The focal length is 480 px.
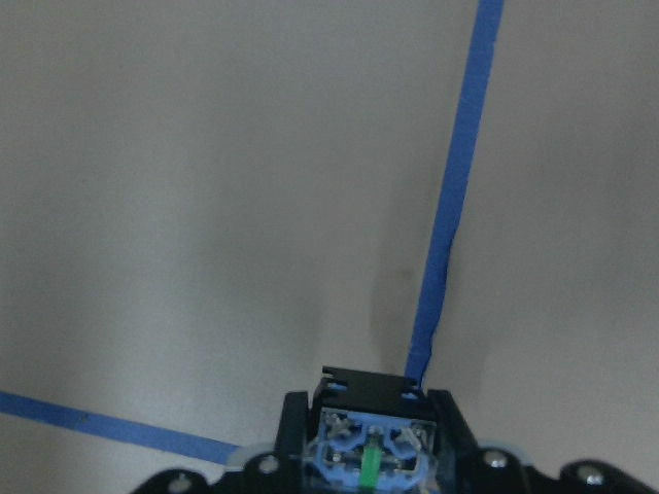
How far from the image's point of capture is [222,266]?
0.205 metres

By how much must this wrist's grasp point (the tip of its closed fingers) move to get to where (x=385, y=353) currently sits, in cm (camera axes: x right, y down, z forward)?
(1.0, -1.4, 3.8)

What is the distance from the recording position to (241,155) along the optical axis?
204mm

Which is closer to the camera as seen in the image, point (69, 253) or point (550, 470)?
point (550, 470)

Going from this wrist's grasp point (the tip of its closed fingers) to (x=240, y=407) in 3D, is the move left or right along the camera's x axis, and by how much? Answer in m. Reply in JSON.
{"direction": "left", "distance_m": 0.051}

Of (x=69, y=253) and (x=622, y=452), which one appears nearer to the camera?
(x=622, y=452)

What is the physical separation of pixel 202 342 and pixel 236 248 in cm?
4.3

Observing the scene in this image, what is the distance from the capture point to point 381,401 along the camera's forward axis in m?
0.139

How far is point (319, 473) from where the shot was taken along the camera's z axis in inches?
5.32

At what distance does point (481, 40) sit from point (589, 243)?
9.2 cm

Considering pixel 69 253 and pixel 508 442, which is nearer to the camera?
pixel 508 442

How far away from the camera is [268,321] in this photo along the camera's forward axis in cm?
20.3

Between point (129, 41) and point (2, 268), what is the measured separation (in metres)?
0.117

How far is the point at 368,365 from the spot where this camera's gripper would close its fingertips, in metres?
0.040

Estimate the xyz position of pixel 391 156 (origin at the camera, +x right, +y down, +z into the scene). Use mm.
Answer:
(25, -38, 197)

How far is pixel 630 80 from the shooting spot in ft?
0.613

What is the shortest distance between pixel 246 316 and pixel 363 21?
0.133 m

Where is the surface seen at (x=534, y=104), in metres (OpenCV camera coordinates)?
(0.081, -0.058, 0.191)

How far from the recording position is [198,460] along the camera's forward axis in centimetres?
20.8

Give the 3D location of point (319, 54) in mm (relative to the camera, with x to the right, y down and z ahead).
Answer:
(-5, -81, 199)

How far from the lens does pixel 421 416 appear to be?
5.29 inches

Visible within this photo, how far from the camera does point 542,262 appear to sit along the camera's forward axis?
0.191m

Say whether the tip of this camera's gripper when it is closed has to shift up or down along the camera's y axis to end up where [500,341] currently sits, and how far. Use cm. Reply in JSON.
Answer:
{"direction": "up", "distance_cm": 2.0}

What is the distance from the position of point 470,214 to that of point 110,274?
156 mm

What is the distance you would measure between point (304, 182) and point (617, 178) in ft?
0.409
